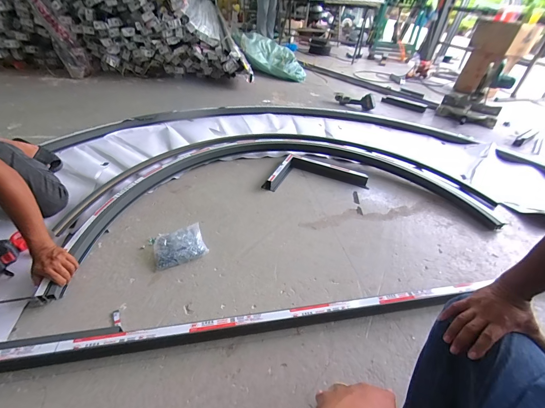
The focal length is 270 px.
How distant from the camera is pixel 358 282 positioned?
0.97 metres

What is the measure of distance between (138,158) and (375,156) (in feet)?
4.45

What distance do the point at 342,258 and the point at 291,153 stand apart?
790 millimetres

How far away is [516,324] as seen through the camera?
19.99 inches

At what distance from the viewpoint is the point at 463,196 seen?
1.40 m

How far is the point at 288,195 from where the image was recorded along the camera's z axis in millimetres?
1347

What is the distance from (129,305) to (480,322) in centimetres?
89.8

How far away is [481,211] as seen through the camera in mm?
1363

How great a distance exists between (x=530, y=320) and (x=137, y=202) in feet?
4.34

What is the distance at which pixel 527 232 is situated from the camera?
127.0cm

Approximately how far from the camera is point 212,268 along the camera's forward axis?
96.7cm

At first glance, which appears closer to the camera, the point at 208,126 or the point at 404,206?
the point at 404,206

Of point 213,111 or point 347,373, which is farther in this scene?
point 213,111

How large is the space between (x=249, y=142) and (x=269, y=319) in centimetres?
108.5

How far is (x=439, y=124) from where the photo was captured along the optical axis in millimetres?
2295

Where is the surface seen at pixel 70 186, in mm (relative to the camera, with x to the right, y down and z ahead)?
(-898, -79, 1207)

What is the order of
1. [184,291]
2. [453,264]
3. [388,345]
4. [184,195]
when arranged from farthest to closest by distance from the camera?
[184,195] > [453,264] > [184,291] > [388,345]

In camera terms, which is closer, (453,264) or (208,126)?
(453,264)

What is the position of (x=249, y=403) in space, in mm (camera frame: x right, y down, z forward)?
(-55, 488, 665)

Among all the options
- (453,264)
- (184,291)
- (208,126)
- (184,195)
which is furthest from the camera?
(208,126)

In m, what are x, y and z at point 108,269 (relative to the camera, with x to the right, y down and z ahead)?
(-0.564, 0.225, 0.936)

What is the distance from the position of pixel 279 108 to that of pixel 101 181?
1.44 meters

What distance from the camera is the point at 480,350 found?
1.602ft
